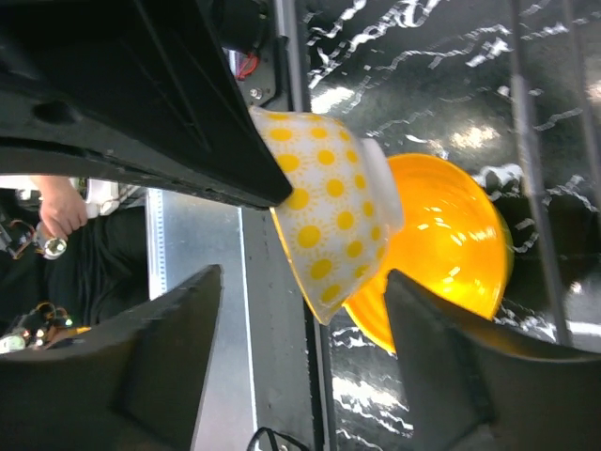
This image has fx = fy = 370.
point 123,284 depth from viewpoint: 1.04 metres.
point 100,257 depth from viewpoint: 1.05 metres.
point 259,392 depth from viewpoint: 0.49 metres.
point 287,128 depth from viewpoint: 0.15 metres.
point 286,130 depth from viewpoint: 0.15 metres.
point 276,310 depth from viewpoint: 0.46 metres.
